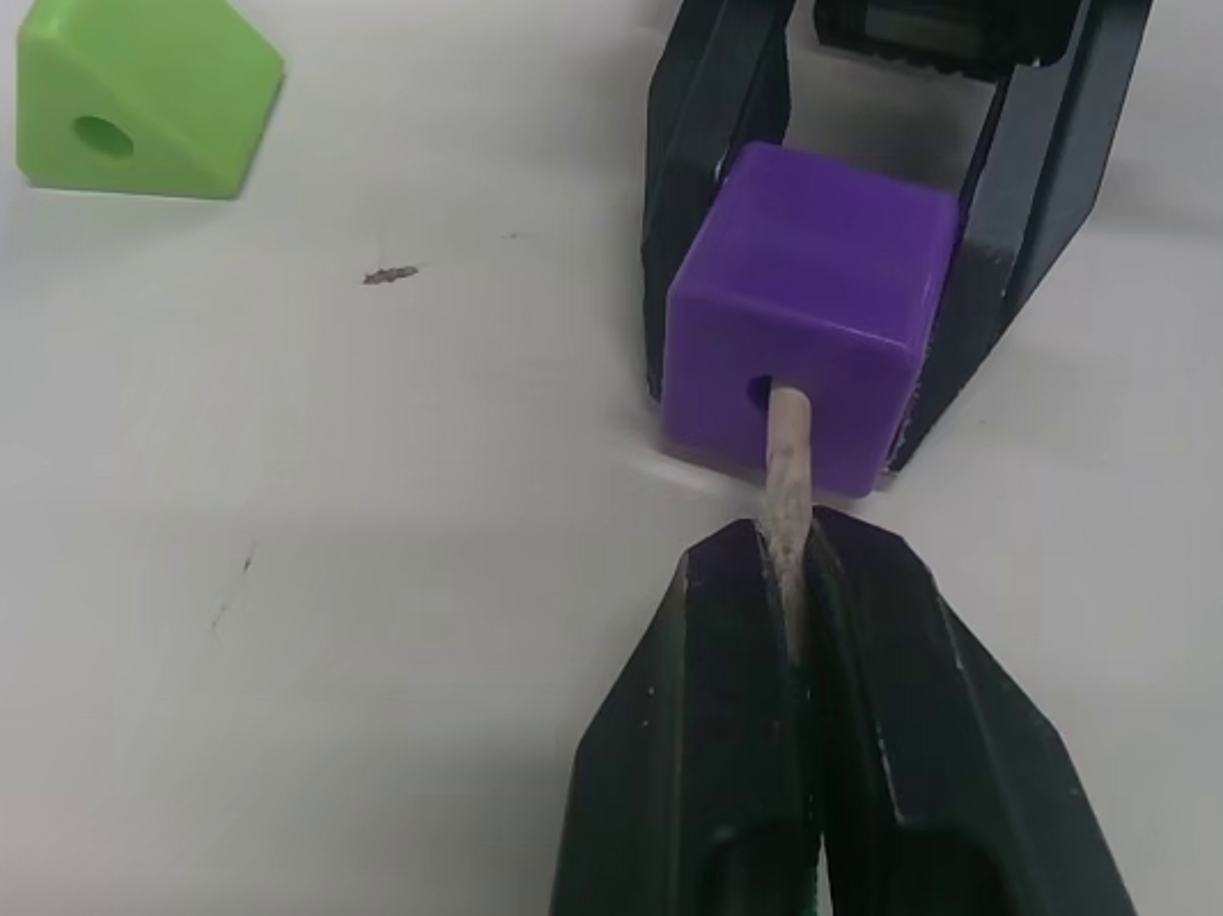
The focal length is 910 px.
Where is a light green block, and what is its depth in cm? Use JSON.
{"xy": [147, 86], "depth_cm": 11.9}
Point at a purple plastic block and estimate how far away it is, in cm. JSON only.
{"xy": [806, 285], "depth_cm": 9.8}
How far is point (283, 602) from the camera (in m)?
0.10
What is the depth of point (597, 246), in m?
0.13
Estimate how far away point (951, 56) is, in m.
0.14
